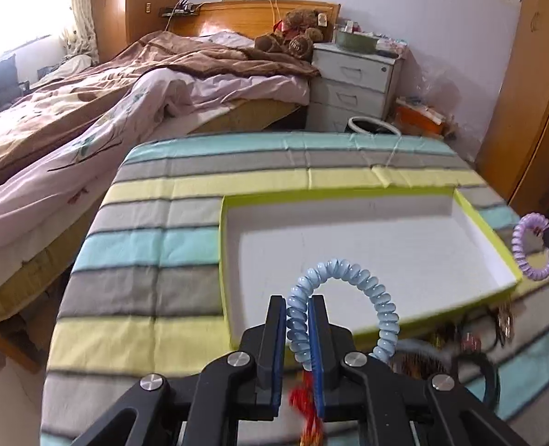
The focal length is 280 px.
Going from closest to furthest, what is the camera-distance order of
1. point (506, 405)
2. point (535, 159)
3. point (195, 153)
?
point (506, 405) → point (195, 153) → point (535, 159)

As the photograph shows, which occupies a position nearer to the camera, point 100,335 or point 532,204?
point 100,335

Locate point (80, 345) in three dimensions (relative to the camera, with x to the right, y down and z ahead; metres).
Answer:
(-0.155, 0.093, 0.169)

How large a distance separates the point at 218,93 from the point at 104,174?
0.504 meters

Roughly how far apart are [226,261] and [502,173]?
1.230 meters

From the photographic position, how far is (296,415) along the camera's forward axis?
153mm

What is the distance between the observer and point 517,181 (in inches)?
29.55

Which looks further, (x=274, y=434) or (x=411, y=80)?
(x=411, y=80)

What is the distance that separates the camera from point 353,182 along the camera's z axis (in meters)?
0.359

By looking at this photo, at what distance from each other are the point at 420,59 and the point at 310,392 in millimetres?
1765

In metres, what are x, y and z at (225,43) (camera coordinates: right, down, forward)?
(-0.336, -1.139, 1.525)

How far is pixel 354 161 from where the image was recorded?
402mm

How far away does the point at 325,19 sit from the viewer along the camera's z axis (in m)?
1.285

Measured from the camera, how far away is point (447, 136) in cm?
145.5

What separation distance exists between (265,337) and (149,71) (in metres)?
0.886

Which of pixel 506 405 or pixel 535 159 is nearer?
pixel 506 405

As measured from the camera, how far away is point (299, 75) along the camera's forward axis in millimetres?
1194

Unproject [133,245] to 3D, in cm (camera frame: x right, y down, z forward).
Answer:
(-13.9, 2.1, 25.4)

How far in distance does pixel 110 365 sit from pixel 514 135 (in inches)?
54.66

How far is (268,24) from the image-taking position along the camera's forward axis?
5.130 ft

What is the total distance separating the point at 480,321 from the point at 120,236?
0.363m

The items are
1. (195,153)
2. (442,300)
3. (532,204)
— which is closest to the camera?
(442,300)

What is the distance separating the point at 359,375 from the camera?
2.61 inches
